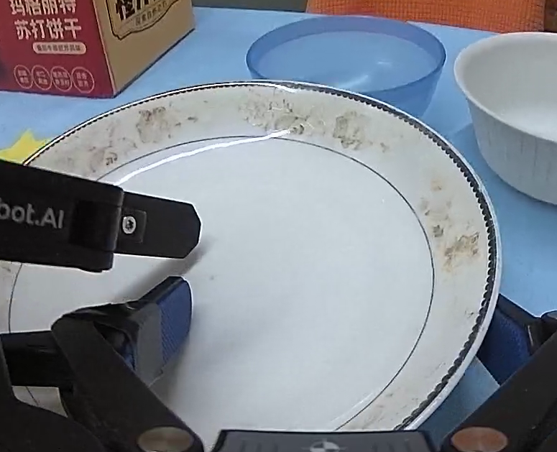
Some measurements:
Tell me how far into the scene the spot at pixel (200, 323) sits, measured from the camera. Close to 149mm.
Which is the more faraway one, the spot at pixel (366, 60) or the spot at pixel (164, 298)? The spot at pixel (366, 60) is the farther one.
Length of the straight line joining the spot at pixel (544, 361) and the spot at pixel (325, 162)? Roughly 112mm.
The spot at pixel (325, 162): less than 110mm from camera? Return a boolean. false
What's the distance to the spot at pixel (462, 79) from the camera position? I'd estimate 213mm.
How much more distant from the viewpoint is the spot at pixel (66, 128) than the spot at pixel (544, 361)? It's 232mm farther away.
The spot at pixel (462, 79) from the spot at pixel (200, 323), distance? I'd say 149mm.
